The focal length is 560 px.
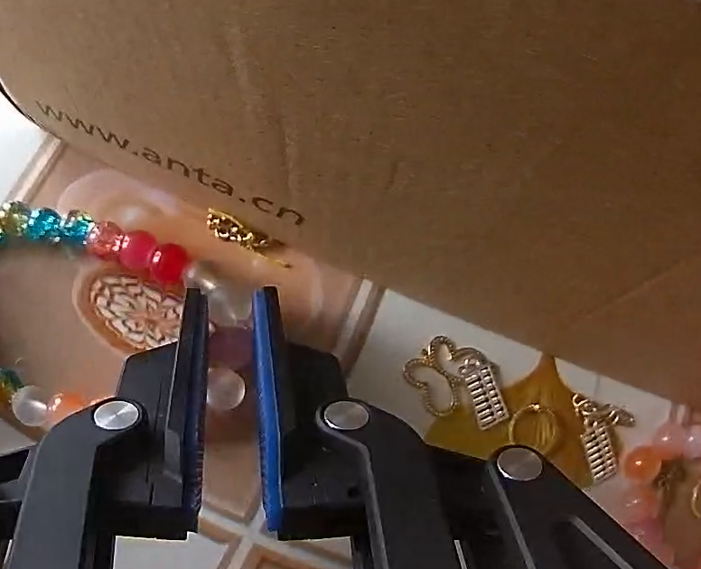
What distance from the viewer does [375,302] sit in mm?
136

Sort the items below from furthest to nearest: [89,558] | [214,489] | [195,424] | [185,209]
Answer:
[185,209] → [214,489] → [195,424] → [89,558]

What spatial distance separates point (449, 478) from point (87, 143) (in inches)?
4.56

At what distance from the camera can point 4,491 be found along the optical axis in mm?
64

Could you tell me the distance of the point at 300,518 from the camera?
0.072 m

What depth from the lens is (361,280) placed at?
0.136 meters

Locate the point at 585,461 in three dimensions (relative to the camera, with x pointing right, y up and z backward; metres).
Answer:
(0.061, -0.046, -0.128)

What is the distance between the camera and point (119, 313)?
12.6cm

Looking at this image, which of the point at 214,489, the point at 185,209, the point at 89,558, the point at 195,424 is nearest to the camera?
the point at 89,558

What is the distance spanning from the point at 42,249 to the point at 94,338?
28mm

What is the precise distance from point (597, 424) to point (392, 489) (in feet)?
0.273

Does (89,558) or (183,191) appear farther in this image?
(183,191)

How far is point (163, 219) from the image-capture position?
0.135 m

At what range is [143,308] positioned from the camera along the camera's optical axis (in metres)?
0.127

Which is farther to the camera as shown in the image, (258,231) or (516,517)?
(258,231)

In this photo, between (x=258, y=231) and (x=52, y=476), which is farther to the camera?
(x=258, y=231)

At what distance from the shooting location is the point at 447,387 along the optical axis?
0.131 meters

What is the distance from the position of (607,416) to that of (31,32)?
0.528ft

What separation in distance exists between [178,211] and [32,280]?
42 millimetres

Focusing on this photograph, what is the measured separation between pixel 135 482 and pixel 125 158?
87 millimetres

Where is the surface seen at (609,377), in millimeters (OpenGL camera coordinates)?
(67, -26, -132)

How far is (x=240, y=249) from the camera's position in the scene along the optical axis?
0.445ft

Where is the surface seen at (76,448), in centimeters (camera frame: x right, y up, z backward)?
(-3.6, -2.4, -6.8)
